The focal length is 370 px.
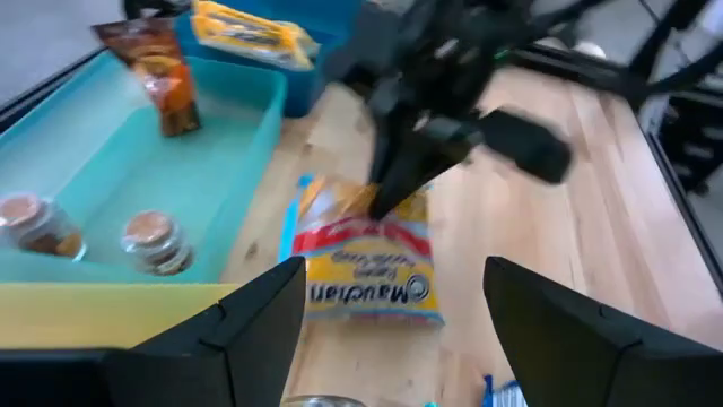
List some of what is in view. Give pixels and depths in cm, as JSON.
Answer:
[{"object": "trays", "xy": [107, 187], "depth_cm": 34.2}]

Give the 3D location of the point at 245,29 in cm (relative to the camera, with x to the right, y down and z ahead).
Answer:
(-12.6, -18.7, 38.4)

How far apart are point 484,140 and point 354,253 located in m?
0.11

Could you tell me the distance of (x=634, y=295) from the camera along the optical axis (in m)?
0.34

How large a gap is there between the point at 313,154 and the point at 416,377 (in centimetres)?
25.2

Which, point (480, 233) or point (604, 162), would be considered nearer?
point (480, 233)

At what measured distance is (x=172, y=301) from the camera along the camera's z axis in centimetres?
23.1

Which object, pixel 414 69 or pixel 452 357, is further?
pixel 452 357

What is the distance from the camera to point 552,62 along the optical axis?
61.4cm

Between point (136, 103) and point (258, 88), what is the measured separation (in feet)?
0.47

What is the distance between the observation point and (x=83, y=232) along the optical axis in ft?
1.01

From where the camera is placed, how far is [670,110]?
617 millimetres

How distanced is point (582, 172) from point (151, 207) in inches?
19.16

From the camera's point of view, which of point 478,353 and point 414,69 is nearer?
point 414,69

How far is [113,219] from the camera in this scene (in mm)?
321

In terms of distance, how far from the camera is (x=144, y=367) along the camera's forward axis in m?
0.04

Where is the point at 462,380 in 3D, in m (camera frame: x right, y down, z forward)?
(0.073, 0.129, 0.272)

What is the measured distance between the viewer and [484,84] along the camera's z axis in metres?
0.23
